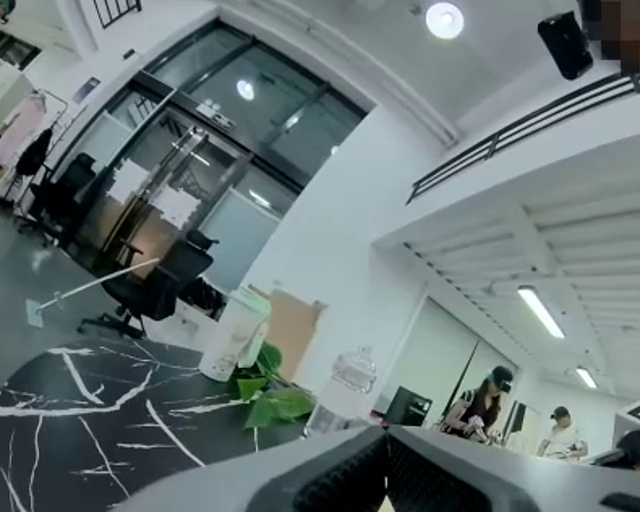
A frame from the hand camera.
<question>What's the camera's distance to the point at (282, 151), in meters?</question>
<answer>The point at (282, 151) sits about 3.759 meters away.</answer>
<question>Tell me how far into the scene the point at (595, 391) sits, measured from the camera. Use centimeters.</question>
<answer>The point at (595, 391) sits about 254.9 centimeters away.</answer>
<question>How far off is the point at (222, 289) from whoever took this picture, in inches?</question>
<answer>About 129.4 inches.</answer>
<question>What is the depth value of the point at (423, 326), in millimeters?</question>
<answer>It's roughly 3631 millimeters from the lens.</answer>
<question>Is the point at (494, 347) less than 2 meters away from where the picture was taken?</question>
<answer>No.</answer>
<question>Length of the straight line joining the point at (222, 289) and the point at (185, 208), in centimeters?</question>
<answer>Roughly 121.4 centimeters in a straight line.</answer>
